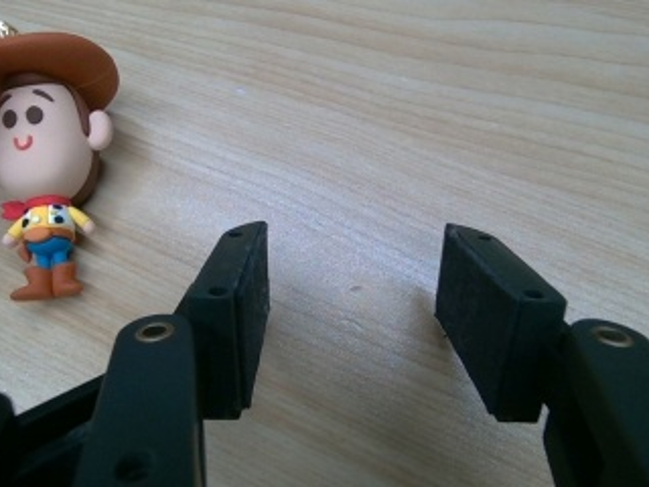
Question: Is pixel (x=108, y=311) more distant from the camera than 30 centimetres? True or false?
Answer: False

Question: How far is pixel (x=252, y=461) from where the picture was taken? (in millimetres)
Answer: 96 millimetres

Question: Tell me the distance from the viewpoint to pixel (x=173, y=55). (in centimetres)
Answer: 15.3 centimetres

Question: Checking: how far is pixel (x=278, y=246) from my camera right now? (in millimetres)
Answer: 120 millimetres

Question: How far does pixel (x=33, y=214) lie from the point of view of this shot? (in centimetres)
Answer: 11.0 centimetres

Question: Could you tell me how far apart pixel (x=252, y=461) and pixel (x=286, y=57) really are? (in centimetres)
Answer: 12.6 centimetres

